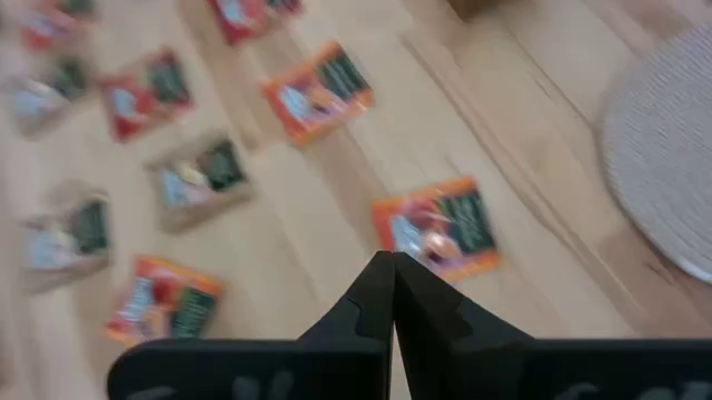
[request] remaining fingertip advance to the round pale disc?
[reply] 14.0 centimetres.
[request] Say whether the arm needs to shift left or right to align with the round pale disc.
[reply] Right.
